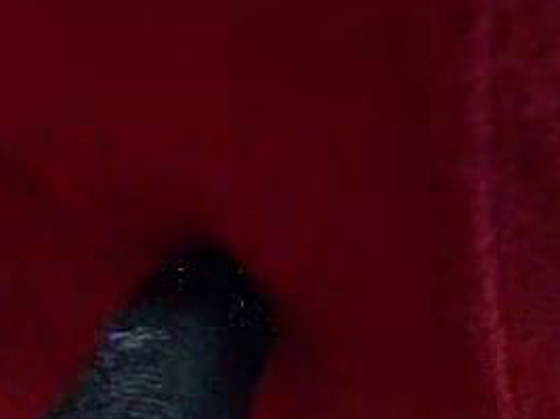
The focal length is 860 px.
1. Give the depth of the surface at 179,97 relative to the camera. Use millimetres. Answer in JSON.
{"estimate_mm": 75}
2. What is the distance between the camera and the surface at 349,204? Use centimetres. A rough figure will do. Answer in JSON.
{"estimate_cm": 7}
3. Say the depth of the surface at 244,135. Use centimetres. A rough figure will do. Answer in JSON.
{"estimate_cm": 7}
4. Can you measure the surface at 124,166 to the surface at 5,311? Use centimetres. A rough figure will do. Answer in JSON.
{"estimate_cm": 3}
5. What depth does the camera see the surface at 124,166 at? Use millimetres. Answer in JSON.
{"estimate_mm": 86}
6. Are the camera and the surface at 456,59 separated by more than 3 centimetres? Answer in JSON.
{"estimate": true}
